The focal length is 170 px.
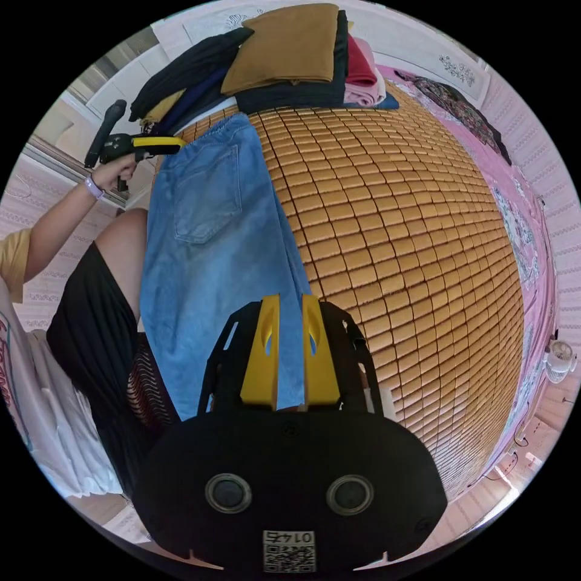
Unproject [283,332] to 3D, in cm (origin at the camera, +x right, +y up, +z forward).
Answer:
(-1.2, -5.4, 24.2)

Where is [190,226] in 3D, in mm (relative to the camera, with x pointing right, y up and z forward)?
(-185, 127, 262)

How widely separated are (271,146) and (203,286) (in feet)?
1.024

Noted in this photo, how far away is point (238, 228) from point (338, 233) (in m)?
0.164

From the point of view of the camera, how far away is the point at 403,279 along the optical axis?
0.810 ft

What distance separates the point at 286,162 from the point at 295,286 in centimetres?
24.3

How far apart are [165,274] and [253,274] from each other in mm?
179

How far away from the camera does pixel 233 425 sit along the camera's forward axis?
44mm

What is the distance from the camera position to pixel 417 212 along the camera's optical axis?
0.249m

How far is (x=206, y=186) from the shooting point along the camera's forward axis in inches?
10.03

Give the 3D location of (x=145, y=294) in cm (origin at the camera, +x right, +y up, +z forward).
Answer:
(-29.4, 0.3, 26.6)

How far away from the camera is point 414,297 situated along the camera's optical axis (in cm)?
24.3

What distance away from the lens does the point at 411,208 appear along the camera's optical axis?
9.86 inches

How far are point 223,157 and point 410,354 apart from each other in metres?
0.502

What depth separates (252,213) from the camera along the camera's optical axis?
0.255m

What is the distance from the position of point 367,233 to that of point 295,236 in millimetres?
122

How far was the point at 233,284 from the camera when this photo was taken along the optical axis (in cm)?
25.2

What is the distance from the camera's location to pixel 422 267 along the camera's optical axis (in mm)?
246
